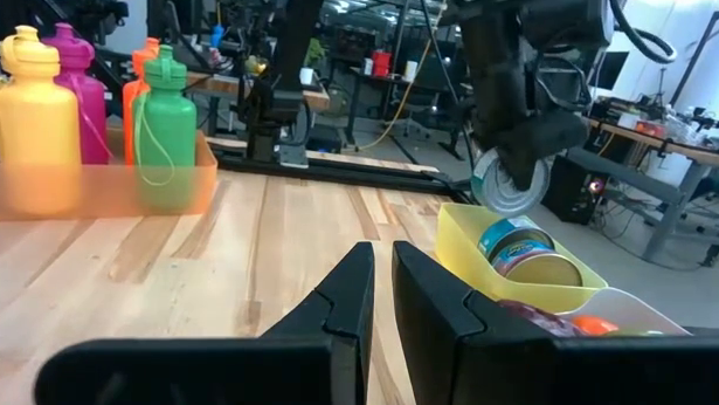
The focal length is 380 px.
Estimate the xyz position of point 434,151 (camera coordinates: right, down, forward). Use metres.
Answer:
(0.830, -0.567, 4.229)

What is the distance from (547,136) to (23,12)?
0.70 meters

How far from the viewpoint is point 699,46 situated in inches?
135.23

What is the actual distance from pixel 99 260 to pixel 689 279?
3.55 metres

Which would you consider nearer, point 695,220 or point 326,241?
point 326,241

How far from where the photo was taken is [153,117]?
439 millimetres

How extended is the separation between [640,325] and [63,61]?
2.167ft

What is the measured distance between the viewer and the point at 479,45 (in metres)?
0.37

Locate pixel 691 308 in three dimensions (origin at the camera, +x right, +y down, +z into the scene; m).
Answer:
(2.033, 0.648, 2.334)

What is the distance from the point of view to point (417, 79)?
405.6cm

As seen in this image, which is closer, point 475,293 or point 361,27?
point 475,293

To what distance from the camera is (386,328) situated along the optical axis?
369 mm

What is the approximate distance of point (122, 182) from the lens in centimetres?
44.0

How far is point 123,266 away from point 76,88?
0.23 meters

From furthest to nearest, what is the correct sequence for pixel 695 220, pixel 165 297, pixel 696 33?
pixel 696 33, pixel 695 220, pixel 165 297

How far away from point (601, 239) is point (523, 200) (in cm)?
321.2

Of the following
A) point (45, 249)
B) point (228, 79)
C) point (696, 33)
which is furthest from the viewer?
point (696, 33)

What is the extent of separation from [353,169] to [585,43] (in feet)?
1.60

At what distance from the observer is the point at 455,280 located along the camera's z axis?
8.0 cm

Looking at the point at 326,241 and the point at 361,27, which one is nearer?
the point at 326,241

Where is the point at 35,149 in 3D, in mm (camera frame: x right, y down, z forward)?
(-346, -57, 395)

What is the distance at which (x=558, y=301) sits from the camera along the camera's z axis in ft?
1.22

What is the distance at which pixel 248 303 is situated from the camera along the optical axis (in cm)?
36.3
